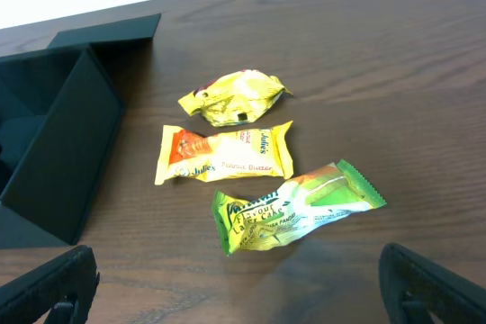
How far ahead of your fingertips is the yellow packet @ (245, 153), counting only the way the gripper faces?
Answer:
0.160 m
Is the green packet @ (320, 196) located on the left relative to the gripper in this image? Answer yes or no.
Answer:
no
After a 0.08 m push forward along its pointing axis, is the end effector still shy of the green packet @ (320, 196)? Answer yes or no.
Answer:
yes
Is the robot's tool lined up with the yellow packet @ (245, 153), allowing 0.04 m of error? Answer yes or no.
Answer:
yes
